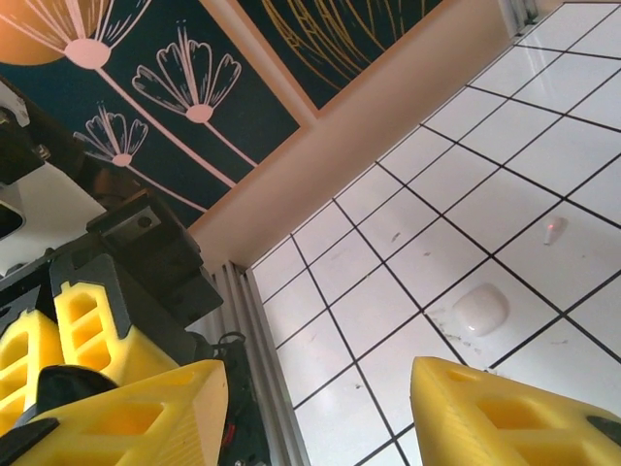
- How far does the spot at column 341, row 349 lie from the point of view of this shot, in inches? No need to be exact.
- 19 inches
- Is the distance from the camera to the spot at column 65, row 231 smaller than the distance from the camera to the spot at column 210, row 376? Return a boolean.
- false
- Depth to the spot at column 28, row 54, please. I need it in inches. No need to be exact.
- 21 inches
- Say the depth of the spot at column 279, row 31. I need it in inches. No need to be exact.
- 24 inches
